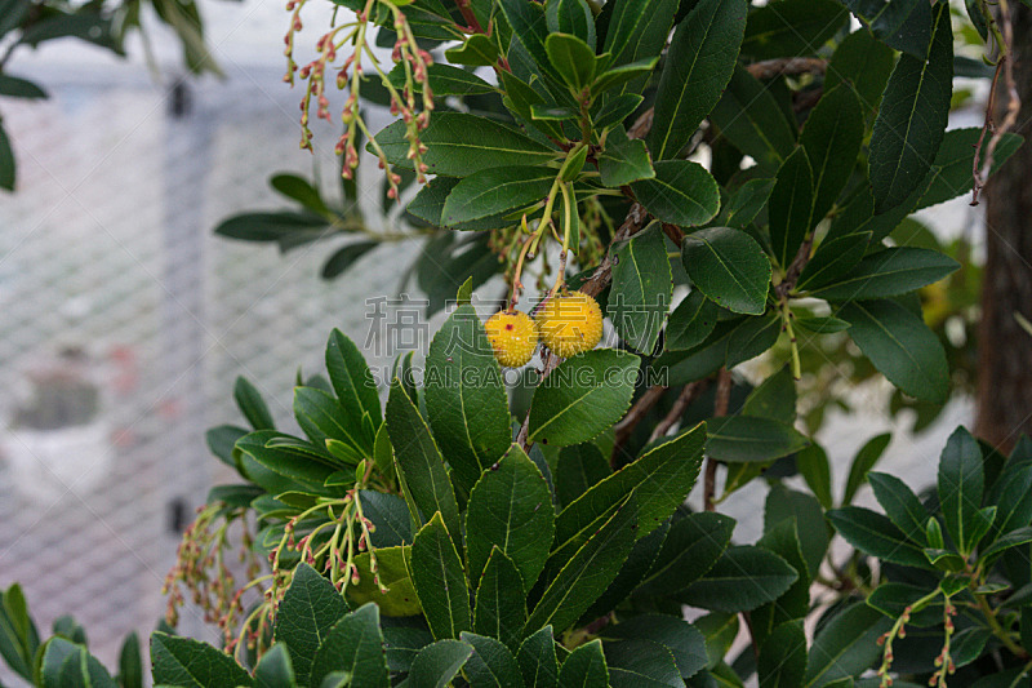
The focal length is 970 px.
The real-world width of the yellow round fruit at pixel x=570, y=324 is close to 0.019 meters.
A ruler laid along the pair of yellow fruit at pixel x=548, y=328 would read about 0.034 meters.
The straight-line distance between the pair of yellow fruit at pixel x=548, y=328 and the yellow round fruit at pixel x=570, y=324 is 0.007 meters.
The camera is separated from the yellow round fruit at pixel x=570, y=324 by 0.289 meters.
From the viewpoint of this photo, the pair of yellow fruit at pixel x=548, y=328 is 0.291 meters away.
